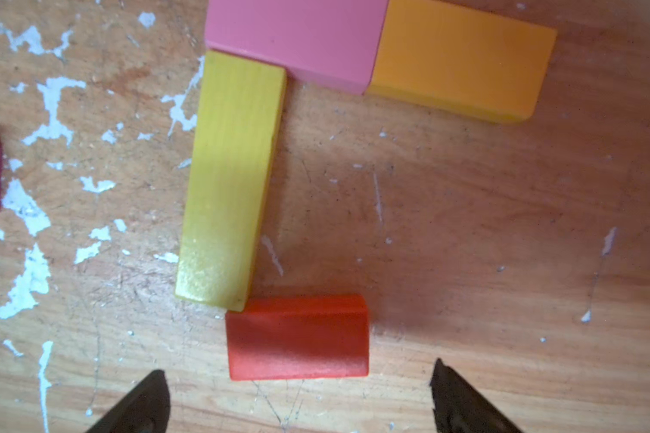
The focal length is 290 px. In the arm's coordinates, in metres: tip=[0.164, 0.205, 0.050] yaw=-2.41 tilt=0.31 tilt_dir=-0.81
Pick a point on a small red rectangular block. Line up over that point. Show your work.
Small red rectangular block: at (290, 337)
Going straight down, the gripper lands at: (304, 344)
Error right in the image ≈ -0.005 m
Error up in the image ≈ 0.003 m
Image right, in the arm's axes = (cos(yaw), sin(yaw)) = (cos(-2.41), sin(-2.41)) = (-0.744, -0.668)
Image up, in the arm's axes = (-sin(yaw), cos(yaw)) = (0.668, -0.744)
Move = error right · image right + error up · image up = -0.005 · (-0.744, -0.668) + 0.003 · (0.668, -0.744) = (0.006, 0.001) m
Goal = tip + move = (0.164, 0.205) + (0.006, 0.001) = (0.170, 0.206) m
Distance to move = √(0.006² + 0.001²) = 0.006 m
Lined up already (within 0.02 m)? 0.006 < 0.02, so yes
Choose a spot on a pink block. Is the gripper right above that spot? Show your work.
Pink block: at (290, 18)
Going straight down, the gripper lands at: (304, 344)
Error right in the image ≈ -0.005 m
Error up in the image ≈ 0.115 m
Image right, in the arm's axes = (cos(yaw), sin(yaw)) = (cos(-2.41), sin(-2.41)) = (-0.744, -0.668)
Image up, in the arm's axes = (-sin(yaw), cos(yaw)) = (0.668, -0.744)
Move = error right · image right + error up · image up = -0.005 · (-0.744, -0.668) + 0.115 · (0.668, -0.744) = (0.081, -0.082) m
Goal = tip + move = (0.164, 0.205) + (0.081, -0.082) = (0.245, 0.123) m
Distance to move = √(0.081² + (-0.082)²) = 0.115 m
Lined up (within 0.02 m)? 0.115 ≥ 0.02, so no
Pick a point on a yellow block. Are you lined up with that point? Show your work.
Yellow block: at (242, 90)
Going straight down, the gripper lands at: (304, 344)
Error right in the image ≈ -0.023 m
Error up in the image ≈ 0.094 m
Image right, in the arm's axes = (cos(yaw), sin(yaw)) = (cos(-2.41), sin(-2.41)) = (-0.744, -0.668)
Image up, in the arm's axes = (-sin(yaw), cos(yaw)) = (0.668, -0.744)
Move = error right · image right + error up · image up = -0.023 · (-0.744, -0.668) + 0.094 · (0.668, -0.744) = (0.080, -0.055) m
Goal = tip + move = (0.164, 0.205) + (0.080, -0.055) = (0.244, 0.150) m
Distance to move = √(0.080² + (-0.055)²) = 0.097 m
Lined up (within 0.02 m)? 0.097 ≥ 0.02, so no
